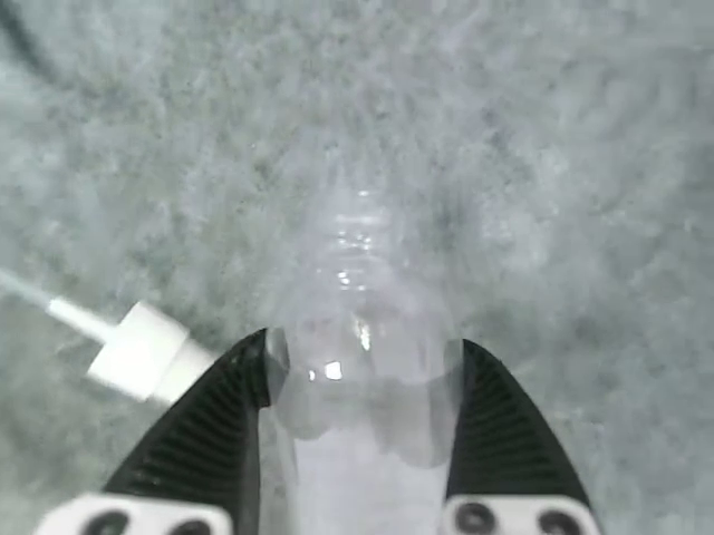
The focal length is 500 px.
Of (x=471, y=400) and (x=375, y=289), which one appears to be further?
(x=375, y=289)

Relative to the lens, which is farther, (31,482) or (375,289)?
(31,482)

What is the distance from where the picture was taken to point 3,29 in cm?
11.7

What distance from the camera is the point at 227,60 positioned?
0.392ft

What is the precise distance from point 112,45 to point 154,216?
4.3cm

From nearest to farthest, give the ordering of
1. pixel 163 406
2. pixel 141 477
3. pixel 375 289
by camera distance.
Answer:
1. pixel 141 477
2. pixel 375 289
3. pixel 163 406

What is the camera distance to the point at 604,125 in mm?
124

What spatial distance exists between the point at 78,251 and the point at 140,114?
0.04 metres

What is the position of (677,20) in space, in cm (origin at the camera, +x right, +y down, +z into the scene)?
(7.1, -5.6, 11.4)

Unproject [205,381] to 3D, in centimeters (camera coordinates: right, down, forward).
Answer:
(-3.5, 2.4, 10.8)

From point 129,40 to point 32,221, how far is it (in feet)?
0.19

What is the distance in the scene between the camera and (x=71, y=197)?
13.5cm

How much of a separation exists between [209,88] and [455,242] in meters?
0.07

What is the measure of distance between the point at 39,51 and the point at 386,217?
9.2 cm

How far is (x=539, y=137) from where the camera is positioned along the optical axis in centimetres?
12.6

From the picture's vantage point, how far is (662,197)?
5.20 inches

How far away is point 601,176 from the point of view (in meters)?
0.13

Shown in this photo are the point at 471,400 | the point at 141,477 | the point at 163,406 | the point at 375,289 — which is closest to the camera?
the point at 141,477

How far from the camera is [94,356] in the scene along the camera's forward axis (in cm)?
15.8

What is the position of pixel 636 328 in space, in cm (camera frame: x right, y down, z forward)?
(8.0, 1.8, 14.9)

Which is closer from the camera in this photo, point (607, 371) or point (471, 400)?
point (471, 400)

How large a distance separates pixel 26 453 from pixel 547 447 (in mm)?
178

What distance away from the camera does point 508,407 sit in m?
0.10
